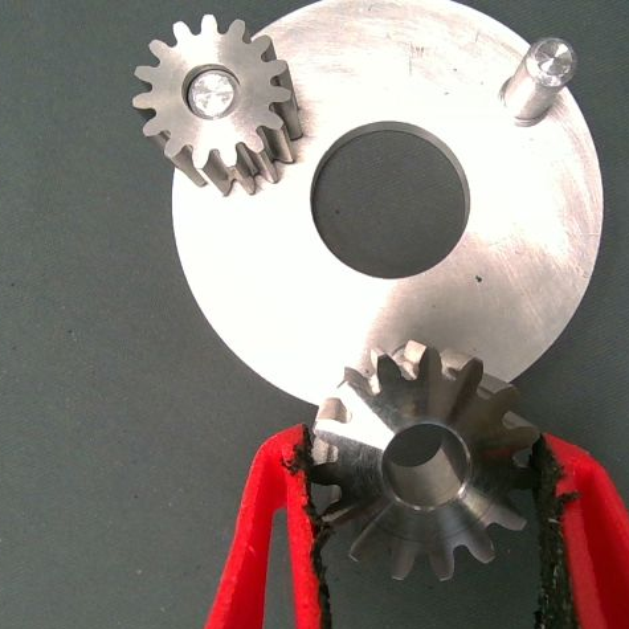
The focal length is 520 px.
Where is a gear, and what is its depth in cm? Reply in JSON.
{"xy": [219, 106], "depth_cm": 13.3}
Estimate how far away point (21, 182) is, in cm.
16.5
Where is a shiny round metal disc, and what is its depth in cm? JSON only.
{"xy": [421, 66], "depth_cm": 16.1}
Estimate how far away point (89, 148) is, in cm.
16.6
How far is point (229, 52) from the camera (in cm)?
13.2
